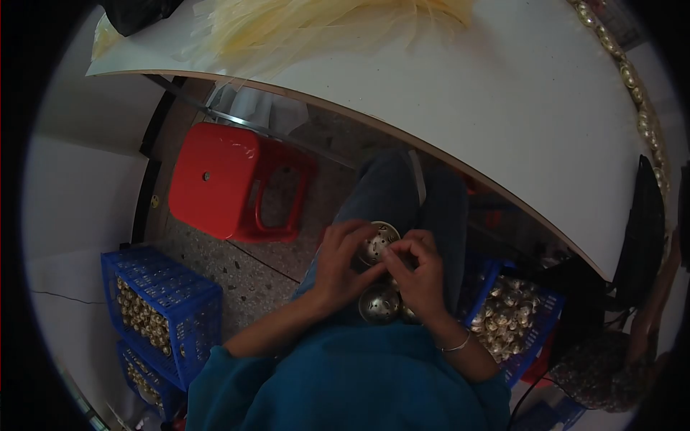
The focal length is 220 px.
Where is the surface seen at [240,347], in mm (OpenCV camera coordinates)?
(-166, 180, 234)

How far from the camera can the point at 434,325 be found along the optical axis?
0.228 m

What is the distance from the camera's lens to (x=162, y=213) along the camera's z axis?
0.889m

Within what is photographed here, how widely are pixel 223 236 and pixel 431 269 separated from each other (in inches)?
19.28

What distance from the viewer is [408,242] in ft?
0.838

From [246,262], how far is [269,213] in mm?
250

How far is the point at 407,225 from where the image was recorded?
337 mm

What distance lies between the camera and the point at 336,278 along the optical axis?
0.247m

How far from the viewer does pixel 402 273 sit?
24.0 cm

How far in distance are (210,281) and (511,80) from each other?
1.237 m

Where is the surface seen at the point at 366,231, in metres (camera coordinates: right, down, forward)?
(0.007, 0.016, 0.262)

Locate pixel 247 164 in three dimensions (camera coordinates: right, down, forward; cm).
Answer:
(-25.7, -12.2, 44.6)

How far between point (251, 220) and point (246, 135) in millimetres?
212

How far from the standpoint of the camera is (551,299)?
23.00 inches

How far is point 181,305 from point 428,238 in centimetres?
98.1

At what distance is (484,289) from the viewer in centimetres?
51.3

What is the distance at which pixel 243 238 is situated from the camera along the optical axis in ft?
1.684
